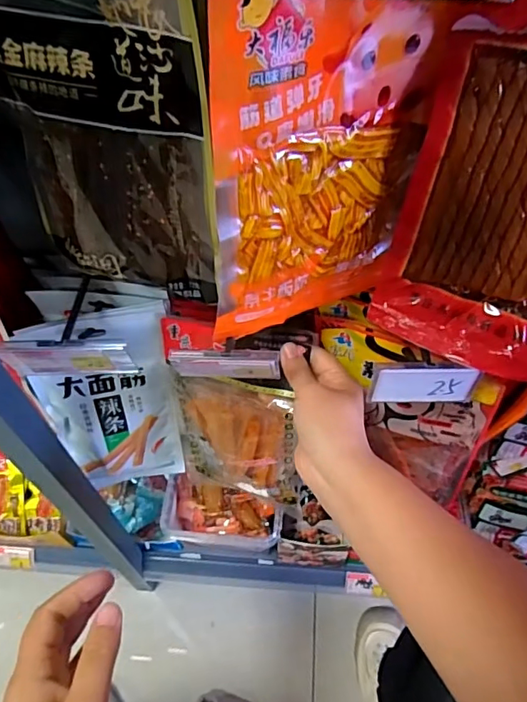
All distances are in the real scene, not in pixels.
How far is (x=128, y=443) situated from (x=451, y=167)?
1.323 ft

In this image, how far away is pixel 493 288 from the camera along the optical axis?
36.3cm

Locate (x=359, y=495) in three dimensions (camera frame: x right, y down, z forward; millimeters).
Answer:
(69, 104, 363)

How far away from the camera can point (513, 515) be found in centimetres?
60.1

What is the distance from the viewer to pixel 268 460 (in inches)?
20.23

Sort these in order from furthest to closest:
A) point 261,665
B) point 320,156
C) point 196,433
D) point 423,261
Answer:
point 261,665, point 196,433, point 423,261, point 320,156

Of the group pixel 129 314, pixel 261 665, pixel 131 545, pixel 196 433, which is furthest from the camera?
pixel 261 665

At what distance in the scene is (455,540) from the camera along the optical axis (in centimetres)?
33.9

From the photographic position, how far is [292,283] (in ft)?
1.223

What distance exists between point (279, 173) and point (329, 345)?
0.713 ft

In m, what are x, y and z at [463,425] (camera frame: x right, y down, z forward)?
(0.183, 0.068, 0.469)

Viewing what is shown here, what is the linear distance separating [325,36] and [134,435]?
40.9 cm

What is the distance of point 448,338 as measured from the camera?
38.8 cm

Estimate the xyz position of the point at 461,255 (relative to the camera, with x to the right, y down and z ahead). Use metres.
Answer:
(0.137, -0.066, 0.358)

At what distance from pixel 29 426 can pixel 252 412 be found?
0.189 m

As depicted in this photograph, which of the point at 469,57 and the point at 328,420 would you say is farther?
the point at 328,420

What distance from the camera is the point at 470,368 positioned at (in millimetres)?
377

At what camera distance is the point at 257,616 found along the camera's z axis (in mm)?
801

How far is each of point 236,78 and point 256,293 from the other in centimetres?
14.7

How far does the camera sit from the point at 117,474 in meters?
0.576

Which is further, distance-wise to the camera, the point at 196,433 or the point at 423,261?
the point at 196,433

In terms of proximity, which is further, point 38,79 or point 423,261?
point 423,261

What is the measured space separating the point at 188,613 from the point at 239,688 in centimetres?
13.1
